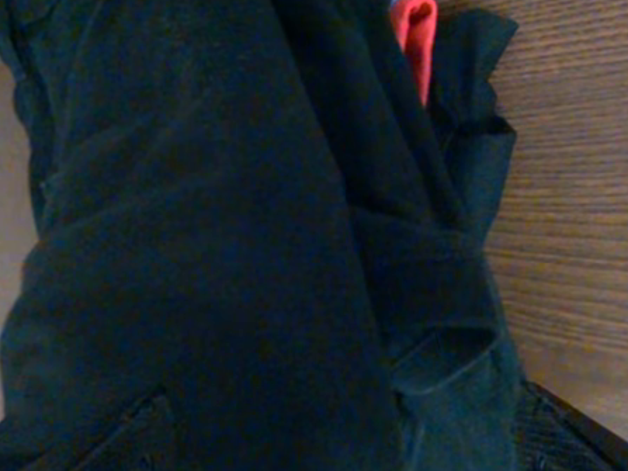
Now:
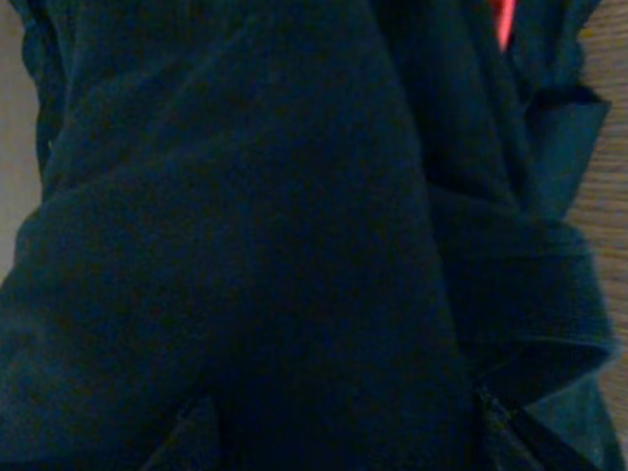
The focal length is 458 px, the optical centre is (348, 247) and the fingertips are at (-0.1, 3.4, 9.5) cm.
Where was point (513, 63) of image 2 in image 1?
[437, 104]
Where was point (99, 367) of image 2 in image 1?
[94, 368]
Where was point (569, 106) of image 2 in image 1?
[484, 136]
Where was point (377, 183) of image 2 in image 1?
[310, 210]
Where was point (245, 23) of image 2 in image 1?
[202, 95]
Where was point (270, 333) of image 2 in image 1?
[233, 332]
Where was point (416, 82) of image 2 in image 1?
[343, 128]
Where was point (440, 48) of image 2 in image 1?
[360, 101]
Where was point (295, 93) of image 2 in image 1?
[244, 144]
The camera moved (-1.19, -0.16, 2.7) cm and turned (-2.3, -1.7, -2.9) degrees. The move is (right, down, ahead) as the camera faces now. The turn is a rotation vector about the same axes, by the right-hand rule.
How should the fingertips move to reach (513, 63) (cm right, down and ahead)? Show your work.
Match in image 1: (437, 104)
Lens distortion: small
Corrected for the turn = (437, 104) rotated by (2.3, 1.7, 2.9) degrees = (460, 88)
Shift in x = 460 − 513 = -53 px
Pixels from centre = 460 − 348 = 112 px
Depth = (focal length × move right − pixels from centre × move ahead) ÷ shift = (458 × (-1.19) − 112 × 2.7) ÷ (-53) = (-545.02 − 302.4) ÷ (-53) = -847.42 ÷ (-53) = 16.0 cm
Right of the camera = (x − centre x) × depth ÷ focal length = (513 − 348) × 16.0 ÷ 458 = 5.8 cm
Down from the camera = (y − centre y) × depth ÷ focal length = (63 − 247) × 16.0 ÷ 458 = -6.4 cm
Offset = (right, down, depth) − fingertips = (5.8, -6.4, 16.0) − (-0.1, 3.4, 9.5) = (5.9, -9.8, 6.5) cm
Is that point where the fingertips would close? no
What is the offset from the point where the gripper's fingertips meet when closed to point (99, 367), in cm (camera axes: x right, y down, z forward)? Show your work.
Match in image 1: (94, 368)
Lens distortion: small
Corrected for the turn = (94, 368) rotated by (2.3, 1.7, 2.9) degrees = (109, 335)
Shift in y = 335 − 367 = -32 px
Pixels from centre = 335 − 247 = 88 px
Depth = (focal length × move down − pixels from centre × move ahead) ÷ shift = (458 × (-0.16) − 88 × 2.7) ÷ (-32) = (-73.28 − 237.6) ÷ (-32) = -310.88 ÷ (-32) = 9.7 cm
Right of the camera = (x − centre x) × depth ÷ focal length = (99 − 348) × 9.7 ÷ 458 = -5.3 cm
Down from the camera = (y − centre y) × depth ÷ focal length = (367 − 247) × 9.7 ÷ 458 = 2.5 cm
Offset = (right, down, depth) − fingertips = (-5.3, 2.5, 9.7) − (-0.1, 3.4, 9.5) = (-5.2, -0.9, 0.2) cm
Is that point where the fingertips would close? no
